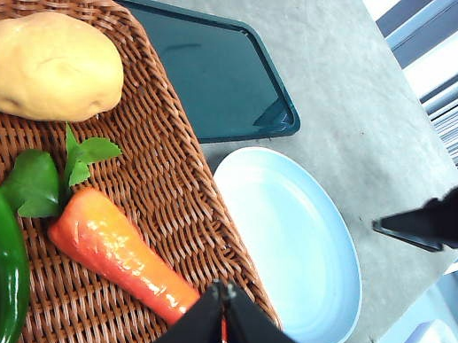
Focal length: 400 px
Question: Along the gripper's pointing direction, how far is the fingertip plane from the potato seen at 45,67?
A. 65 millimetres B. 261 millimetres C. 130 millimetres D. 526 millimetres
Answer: C

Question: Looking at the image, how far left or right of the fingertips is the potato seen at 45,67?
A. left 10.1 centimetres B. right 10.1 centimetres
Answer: A

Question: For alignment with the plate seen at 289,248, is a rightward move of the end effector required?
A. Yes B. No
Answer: A

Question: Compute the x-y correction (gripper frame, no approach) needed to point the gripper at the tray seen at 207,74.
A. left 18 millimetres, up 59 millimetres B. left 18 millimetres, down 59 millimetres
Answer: A

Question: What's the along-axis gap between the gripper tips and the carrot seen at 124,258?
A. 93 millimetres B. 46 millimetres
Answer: A

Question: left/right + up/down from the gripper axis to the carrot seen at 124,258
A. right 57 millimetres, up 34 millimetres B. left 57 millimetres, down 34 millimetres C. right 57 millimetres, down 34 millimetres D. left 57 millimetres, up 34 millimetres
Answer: B

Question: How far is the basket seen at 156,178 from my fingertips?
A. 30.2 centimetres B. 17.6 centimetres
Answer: B

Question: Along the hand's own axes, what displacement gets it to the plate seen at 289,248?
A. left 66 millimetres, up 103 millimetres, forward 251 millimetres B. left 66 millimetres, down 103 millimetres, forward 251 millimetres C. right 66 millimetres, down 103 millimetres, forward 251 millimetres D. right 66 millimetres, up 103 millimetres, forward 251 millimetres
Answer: C

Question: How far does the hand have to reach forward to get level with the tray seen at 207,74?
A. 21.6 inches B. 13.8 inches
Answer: B

